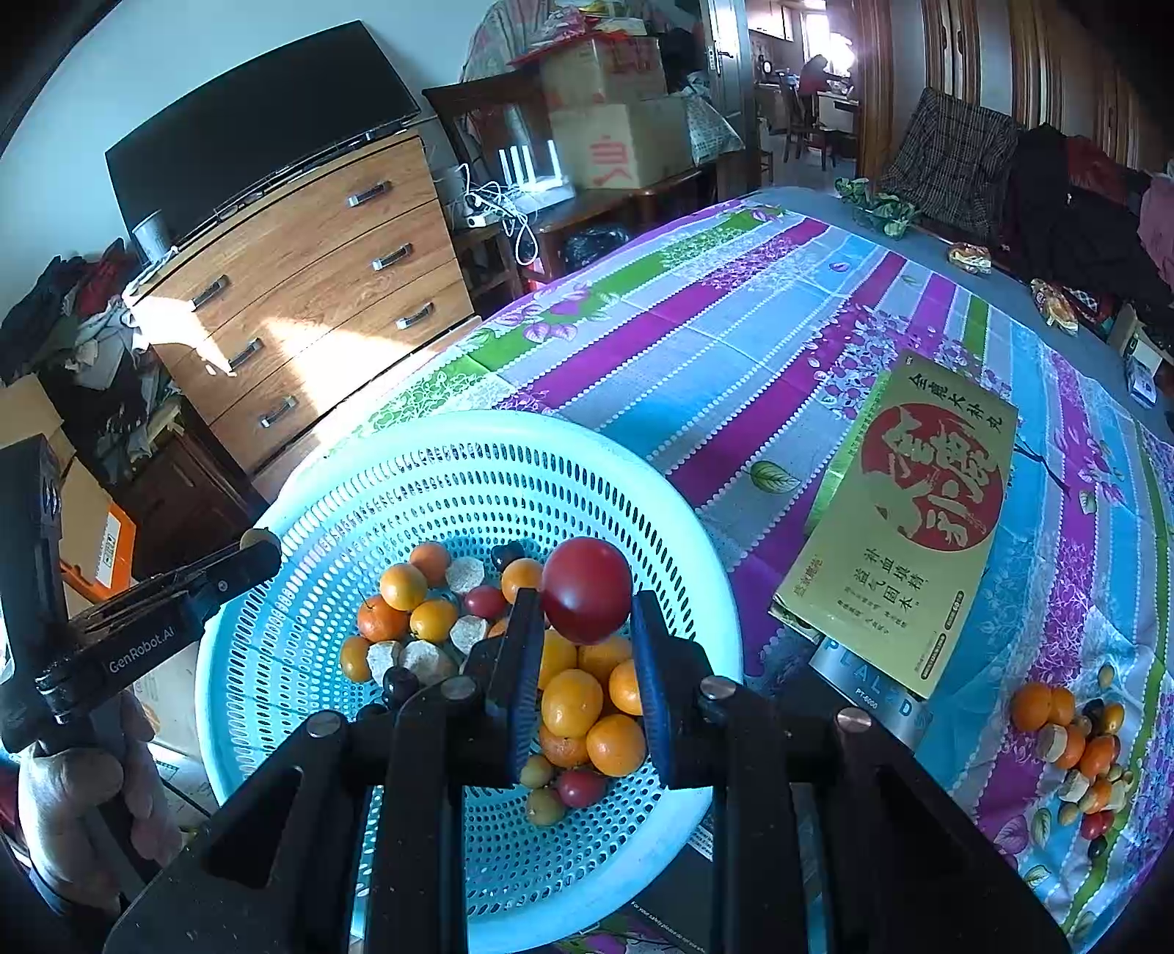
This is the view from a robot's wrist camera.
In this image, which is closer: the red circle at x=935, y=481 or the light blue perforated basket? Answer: The red circle, by the look of it.
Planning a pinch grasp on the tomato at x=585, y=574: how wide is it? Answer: It measures about 24 millimeters.
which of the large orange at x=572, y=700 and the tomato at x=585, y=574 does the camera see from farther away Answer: The large orange, by depth.
